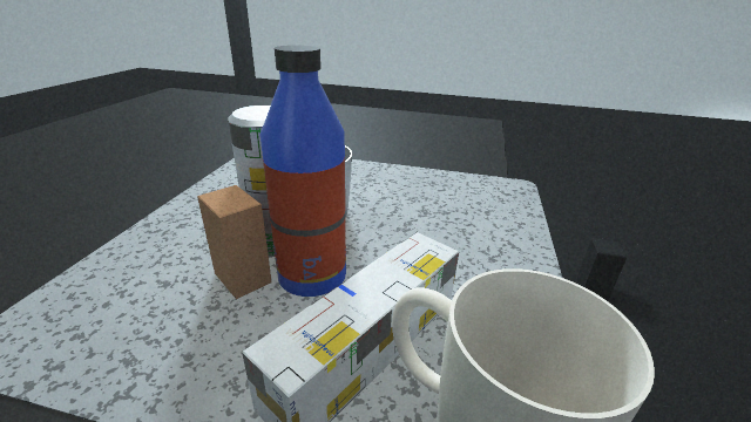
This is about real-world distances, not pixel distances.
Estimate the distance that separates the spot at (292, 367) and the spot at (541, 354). 139mm
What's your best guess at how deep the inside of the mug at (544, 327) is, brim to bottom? 95mm
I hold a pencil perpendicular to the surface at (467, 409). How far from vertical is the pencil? 89 degrees
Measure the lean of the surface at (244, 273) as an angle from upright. 0 degrees
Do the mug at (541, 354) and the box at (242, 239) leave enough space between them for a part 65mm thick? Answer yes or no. yes
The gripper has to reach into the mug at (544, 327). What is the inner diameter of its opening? 78mm
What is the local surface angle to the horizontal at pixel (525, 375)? 85 degrees
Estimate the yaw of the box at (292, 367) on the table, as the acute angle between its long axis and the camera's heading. 40 degrees
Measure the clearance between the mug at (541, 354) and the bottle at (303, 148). 95mm
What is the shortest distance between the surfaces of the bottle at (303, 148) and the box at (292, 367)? 43mm
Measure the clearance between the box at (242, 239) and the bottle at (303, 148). 6mm
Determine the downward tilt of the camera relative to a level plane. 30 degrees
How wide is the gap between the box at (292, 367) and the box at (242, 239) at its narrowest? 89mm
